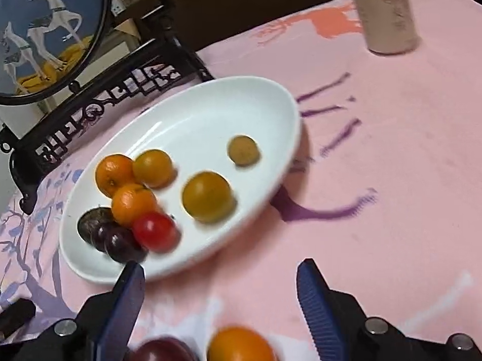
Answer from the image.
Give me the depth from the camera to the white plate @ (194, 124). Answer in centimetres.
35.4 centimetres from the camera.

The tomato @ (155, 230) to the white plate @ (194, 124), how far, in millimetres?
Roughly 167 millimetres.

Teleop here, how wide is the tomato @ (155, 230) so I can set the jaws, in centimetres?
Close to 3.1 centimetres.

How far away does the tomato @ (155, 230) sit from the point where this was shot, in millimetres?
Maybe 224 millimetres.

